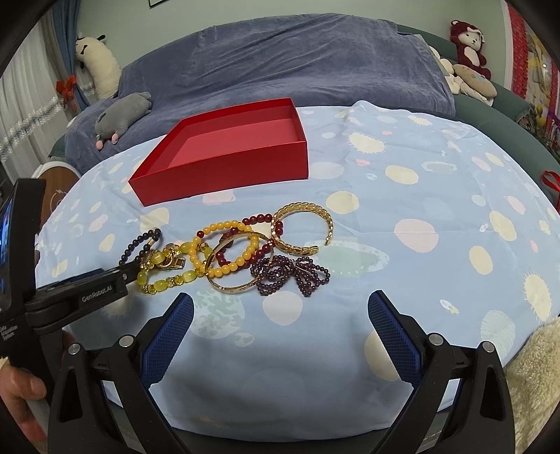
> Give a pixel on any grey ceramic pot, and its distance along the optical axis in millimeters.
not in the image
> Give a pixel on the empty red box, and its distance along the optical axis in millimeters.
(227, 175), 249 mm
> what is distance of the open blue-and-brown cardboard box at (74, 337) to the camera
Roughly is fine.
not visible
> Where in the image can you see a gold cuff?
(301, 208)
